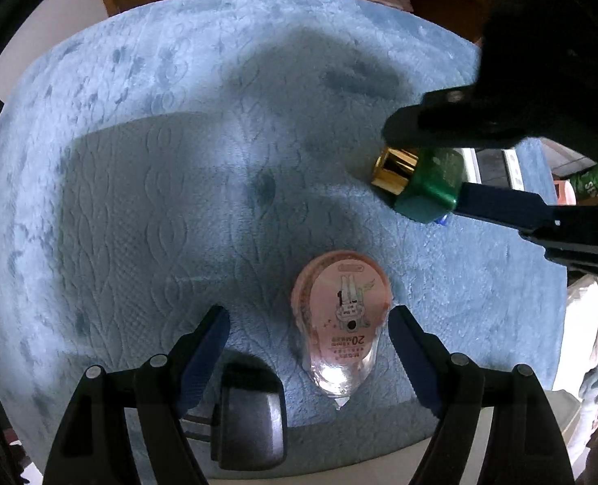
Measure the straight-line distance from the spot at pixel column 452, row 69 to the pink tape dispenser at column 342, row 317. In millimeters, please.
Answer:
241 millimeters
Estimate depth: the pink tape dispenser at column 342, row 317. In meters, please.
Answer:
0.103 meters
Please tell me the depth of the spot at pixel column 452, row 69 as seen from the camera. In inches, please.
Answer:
6.3 inches
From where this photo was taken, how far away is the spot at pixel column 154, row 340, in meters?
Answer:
0.103 meters
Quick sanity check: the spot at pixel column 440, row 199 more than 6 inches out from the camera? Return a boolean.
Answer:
false
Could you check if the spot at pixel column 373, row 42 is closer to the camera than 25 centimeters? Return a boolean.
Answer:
true
